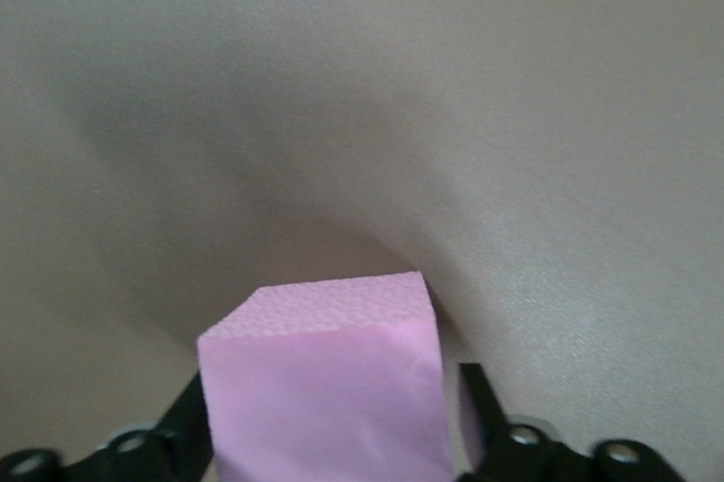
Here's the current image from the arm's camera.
> Please estimate the fingertips' distance from the pink block at (330,393). (Unit: millimetres) Just the number.
50
